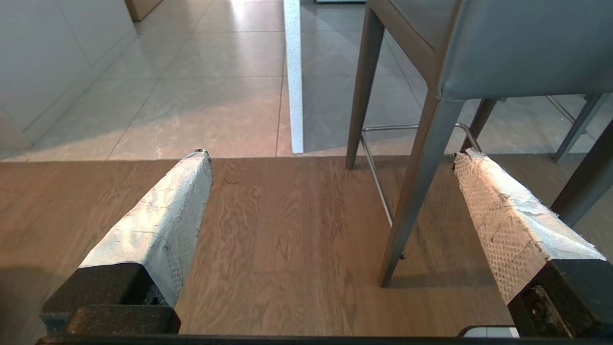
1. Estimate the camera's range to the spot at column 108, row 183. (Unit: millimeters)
990 mm
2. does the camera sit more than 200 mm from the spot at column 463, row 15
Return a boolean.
true
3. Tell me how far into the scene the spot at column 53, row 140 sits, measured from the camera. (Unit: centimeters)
114.9 cm
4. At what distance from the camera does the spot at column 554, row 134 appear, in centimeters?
116.7 cm
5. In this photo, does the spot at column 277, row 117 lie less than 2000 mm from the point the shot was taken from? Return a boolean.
true
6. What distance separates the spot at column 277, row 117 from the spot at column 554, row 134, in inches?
41.7 in
